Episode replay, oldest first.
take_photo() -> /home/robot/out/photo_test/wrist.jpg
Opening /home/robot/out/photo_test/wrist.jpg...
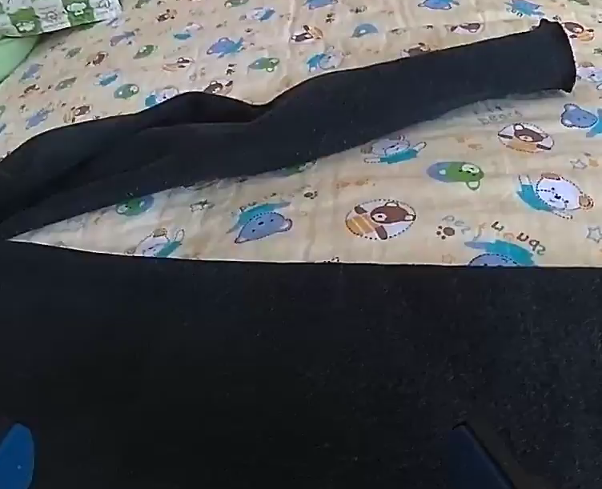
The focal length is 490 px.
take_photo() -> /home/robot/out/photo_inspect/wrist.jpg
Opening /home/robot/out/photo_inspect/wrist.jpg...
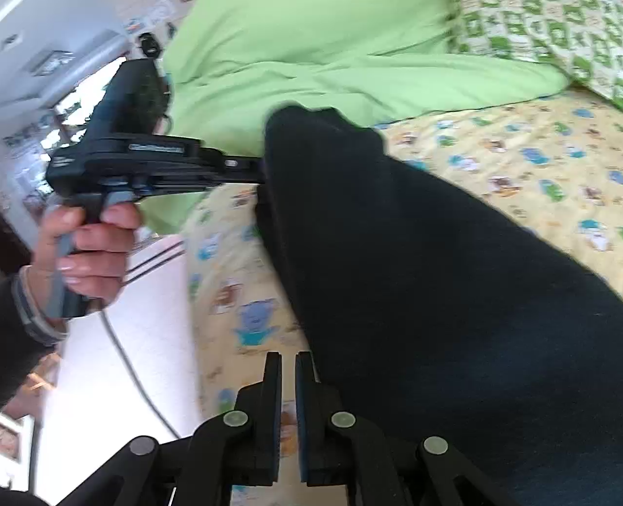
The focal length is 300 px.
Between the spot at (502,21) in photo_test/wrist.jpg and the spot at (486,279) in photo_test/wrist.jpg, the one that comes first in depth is the spot at (486,279) in photo_test/wrist.jpg.
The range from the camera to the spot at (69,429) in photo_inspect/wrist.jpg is 45.9 inches.
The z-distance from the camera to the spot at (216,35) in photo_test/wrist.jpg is 17.9 inches.
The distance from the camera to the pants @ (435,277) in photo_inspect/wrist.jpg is 5.8 inches.
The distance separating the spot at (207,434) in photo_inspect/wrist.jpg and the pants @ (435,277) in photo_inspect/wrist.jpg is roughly 5.1 inches.
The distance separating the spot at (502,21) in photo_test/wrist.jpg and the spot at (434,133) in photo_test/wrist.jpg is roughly 6.7 inches.
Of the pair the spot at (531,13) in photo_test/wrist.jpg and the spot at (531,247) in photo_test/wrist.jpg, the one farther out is the spot at (531,13) in photo_test/wrist.jpg.
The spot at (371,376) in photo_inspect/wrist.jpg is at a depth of 5.0 inches.
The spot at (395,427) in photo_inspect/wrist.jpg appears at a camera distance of 4.5 inches.
